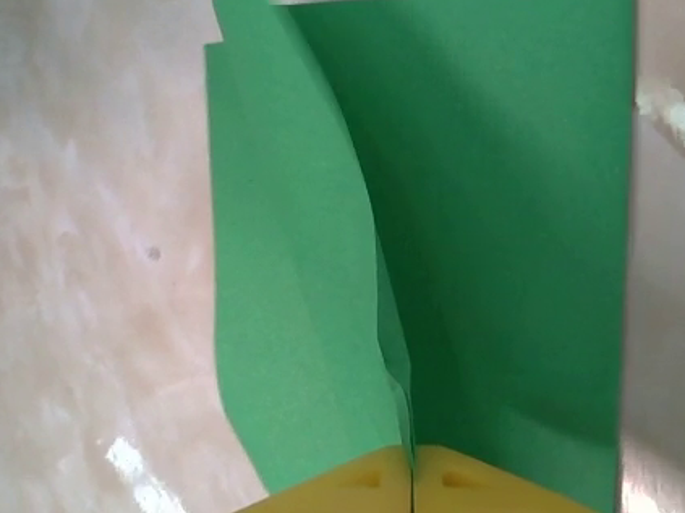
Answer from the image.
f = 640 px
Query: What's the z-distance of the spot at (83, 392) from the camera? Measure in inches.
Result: Roughly 8.0 inches from the viewpoint.
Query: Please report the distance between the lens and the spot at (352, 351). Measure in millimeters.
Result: Looks like 132 millimeters.
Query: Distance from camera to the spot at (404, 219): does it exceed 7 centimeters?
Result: yes
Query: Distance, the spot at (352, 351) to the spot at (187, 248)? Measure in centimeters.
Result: That's roughly 5.5 centimeters.
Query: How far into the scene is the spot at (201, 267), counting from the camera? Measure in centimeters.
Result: 16.0 centimeters from the camera.
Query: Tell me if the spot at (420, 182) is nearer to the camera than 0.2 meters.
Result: yes
